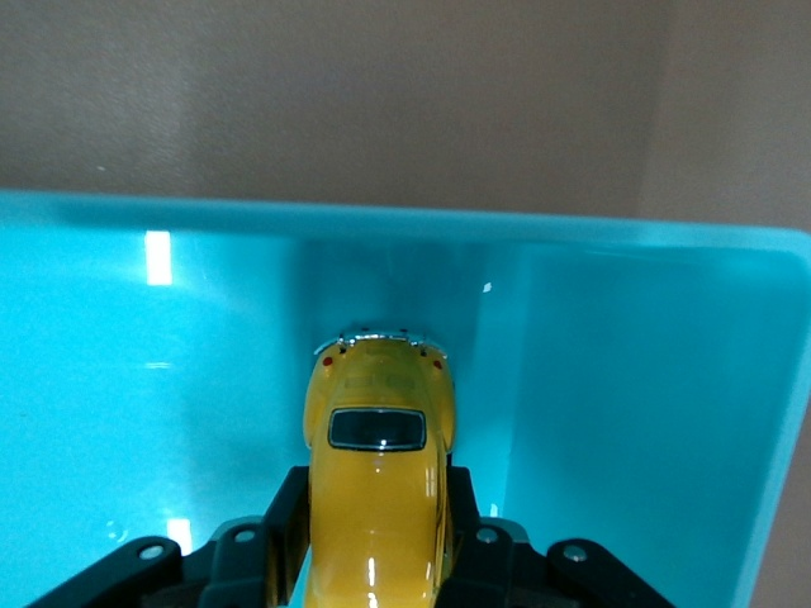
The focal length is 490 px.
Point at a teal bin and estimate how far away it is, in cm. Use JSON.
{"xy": [629, 360], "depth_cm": 13.7}
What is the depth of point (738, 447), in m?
0.12
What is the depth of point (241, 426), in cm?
17.5
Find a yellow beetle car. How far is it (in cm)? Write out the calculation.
Pixel: (382, 408)
Opposite edges: (309, 469), (445, 469)
Apparent size = 445 − 309 = 136 px
Physical size ≈ 3.5 cm
Depth = focal length × physical size / apparent size = 490 × 3.5 / 136 = 12.6 cm
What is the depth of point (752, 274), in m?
0.11
